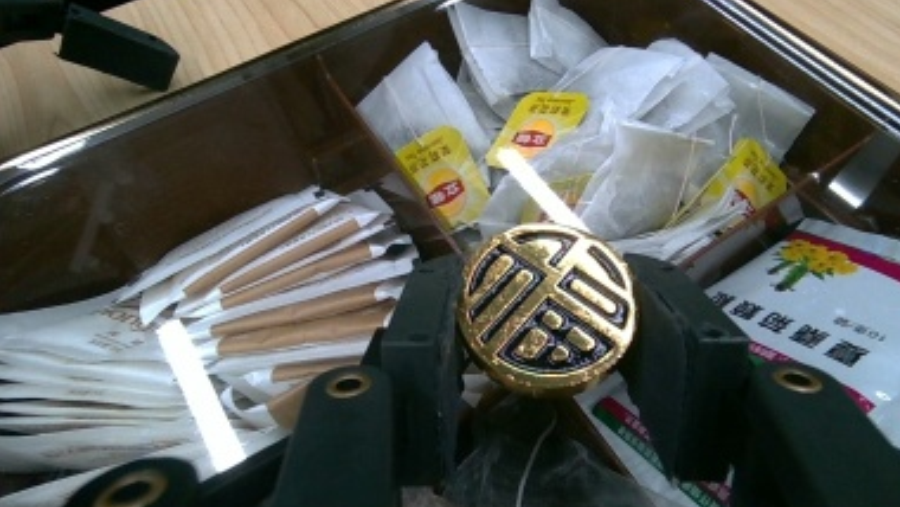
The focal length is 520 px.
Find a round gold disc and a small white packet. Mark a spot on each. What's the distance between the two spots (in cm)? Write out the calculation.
Round gold disc: pixel (545, 299), depth: about 9.0 cm
Small white packet: pixel (512, 74), depth: about 17.6 cm
Offset in the image plane: about 7.0 cm
Depth offset = 17.6 - 9.0 = 8.6 cm
Total distance = sqrt(offset in the image plane^2 + depth offset^2) = sqrt(7.0^2 + 8.6^2) = 11.1 cm
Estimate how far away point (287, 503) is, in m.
0.049
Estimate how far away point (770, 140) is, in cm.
17.0
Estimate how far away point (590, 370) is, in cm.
8.3
